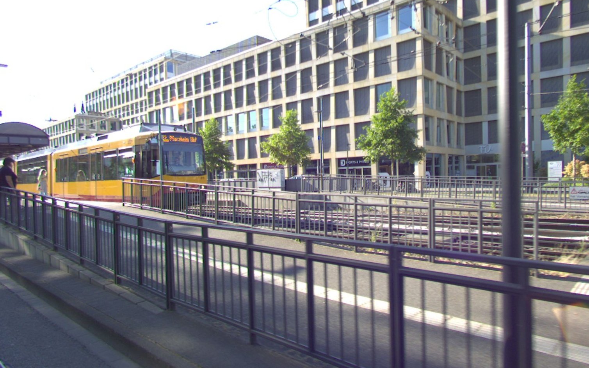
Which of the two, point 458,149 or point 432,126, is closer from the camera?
point 432,126

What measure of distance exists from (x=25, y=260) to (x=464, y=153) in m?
45.5

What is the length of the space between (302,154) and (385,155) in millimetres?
10816

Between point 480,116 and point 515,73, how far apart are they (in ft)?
154

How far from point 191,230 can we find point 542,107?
42.6 m

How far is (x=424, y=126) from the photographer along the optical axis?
37.9 metres

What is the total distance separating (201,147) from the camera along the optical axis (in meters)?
16.6

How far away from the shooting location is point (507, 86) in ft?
6.48

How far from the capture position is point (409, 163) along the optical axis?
34172mm

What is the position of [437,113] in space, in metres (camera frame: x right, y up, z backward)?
(15.11, 7.22, -40.03)

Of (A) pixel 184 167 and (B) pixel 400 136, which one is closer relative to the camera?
(A) pixel 184 167

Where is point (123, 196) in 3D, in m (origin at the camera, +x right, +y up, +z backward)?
(-7.07, -0.49, -16.70)

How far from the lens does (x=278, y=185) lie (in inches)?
968

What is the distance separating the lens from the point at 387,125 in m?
31.7

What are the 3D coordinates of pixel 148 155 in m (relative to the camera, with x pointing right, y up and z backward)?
(-5.61, 1.05, -15.44)

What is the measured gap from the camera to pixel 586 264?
16.6 feet

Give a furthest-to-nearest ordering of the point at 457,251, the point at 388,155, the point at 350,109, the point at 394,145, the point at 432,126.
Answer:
the point at 350,109 > the point at 432,126 > the point at 388,155 > the point at 394,145 > the point at 457,251

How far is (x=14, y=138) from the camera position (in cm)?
1346

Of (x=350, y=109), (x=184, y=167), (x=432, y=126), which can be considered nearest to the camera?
(x=184, y=167)

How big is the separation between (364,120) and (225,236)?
3576 cm

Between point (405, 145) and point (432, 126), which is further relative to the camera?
point (432, 126)

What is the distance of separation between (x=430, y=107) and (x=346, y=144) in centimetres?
1005

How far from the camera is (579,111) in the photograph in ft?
75.0
